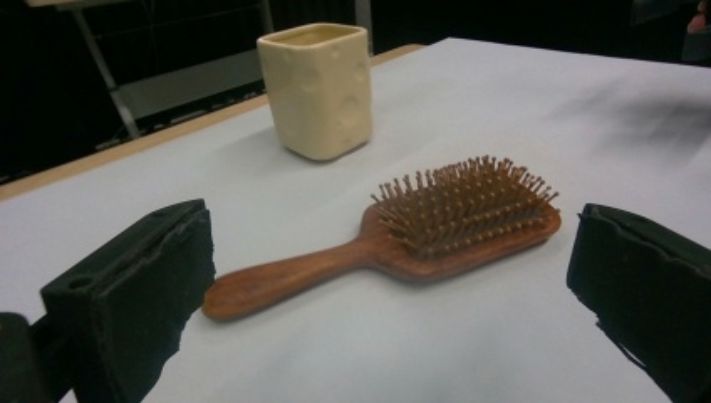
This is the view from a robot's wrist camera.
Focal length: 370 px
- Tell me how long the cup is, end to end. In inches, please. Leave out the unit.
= 5.4
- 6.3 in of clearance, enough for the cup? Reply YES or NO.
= YES
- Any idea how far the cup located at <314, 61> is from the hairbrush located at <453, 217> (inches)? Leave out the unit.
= 6.8
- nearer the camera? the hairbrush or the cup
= hairbrush
